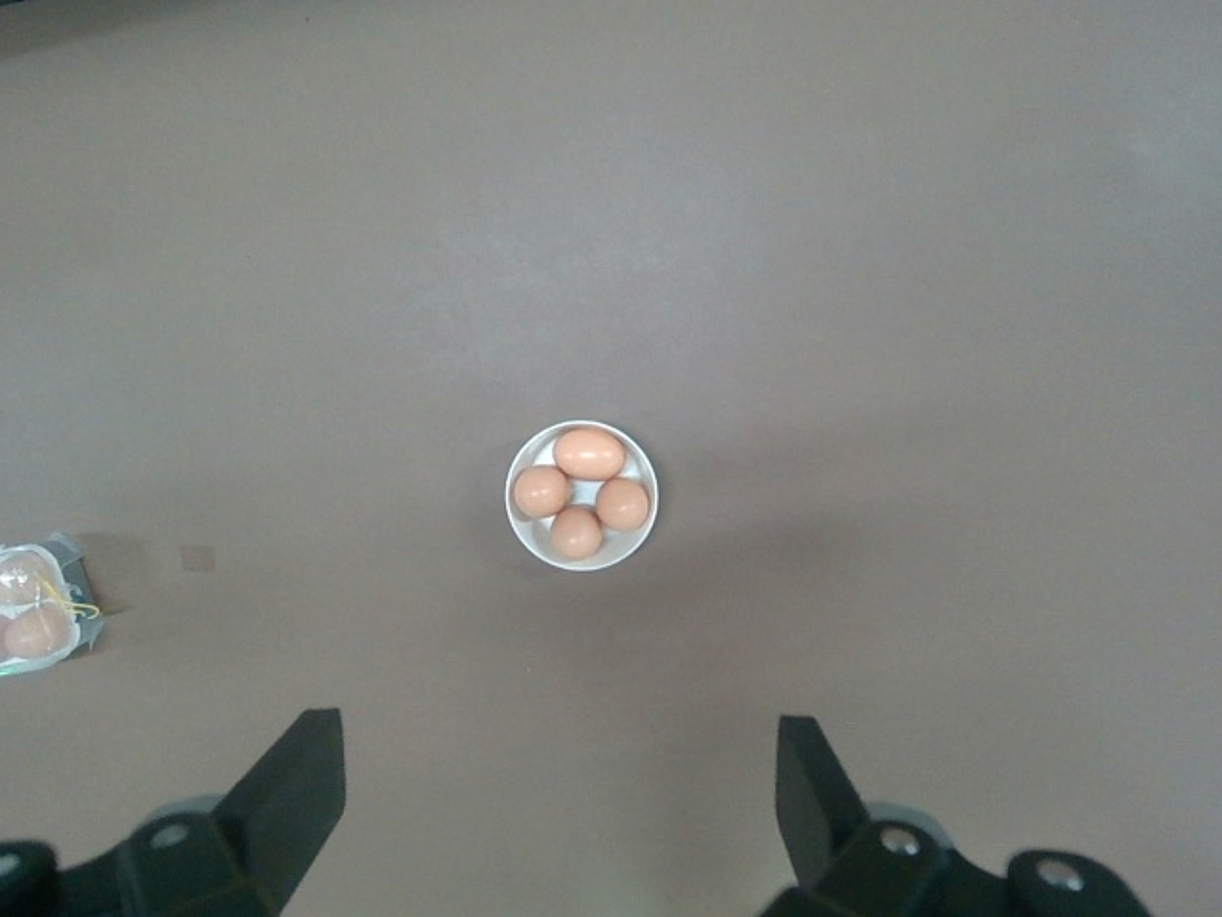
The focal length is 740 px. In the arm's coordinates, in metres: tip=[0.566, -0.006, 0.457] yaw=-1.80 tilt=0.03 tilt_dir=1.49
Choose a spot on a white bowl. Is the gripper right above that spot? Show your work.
White bowl: at (531, 533)
Spot straight below the gripper: (612, 473)
Gap right in the picture ≈ -0.064 m
Gap up in the picture ≈ -0.048 m
Picture right, in the arm's axes = (cos(yaw), sin(yaw)) = (cos(-1.80), sin(-1.80)) = (-0.227, -0.974)
Picture up, in the arm's axes = (-sin(yaw), cos(yaw)) = (0.974, -0.227)
Move = gap right * picture right + gap up * picture up = -0.064 * (-0.227, -0.974) + (-0.048) * (0.974, -0.227) = (-0.032, 0.073) m
New position = tip + move = (0.566, -0.006) + (-0.032, 0.073) = (0.534, 0.067) m
Length of the move = sqrt((-0.032)^2 + 0.073^2) = 0.080 m
Lined up (within 0.02 m)? 0.080 >= 0.02, so no
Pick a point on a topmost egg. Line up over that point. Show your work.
Topmost egg: at (587, 453)
Spot straight below the gripper: (612, 473)
Gap right in the picture ≈ -0.019 m
Gap up in the picture ≈ 0.016 m
Picture right, in the arm's axes = (cos(yaw), sin(yaw)) = (cos(-1.80), sin(-1.80)) = (-0.227, -0.974)
Picture up, in the arm's axes = (-sin(yaw), cos(yaw)) = (0.974, -0.227)
Move = gap right * picture right + gap up * picture up = -0.019 * (-0.227, -0.974) + 0.016 * (0.974, -0.227) = (0.020, 0.015) m
New position = tip + move = (0.566, -0.006) + (0.020, 0.015) = (0.586, 0.009) m
Length of the move = sqrt(0.020^2 + 0.015^2) = 0.025 m
Lined up before moving (within 0.02 m)? 0.025 >= 0.02, so no
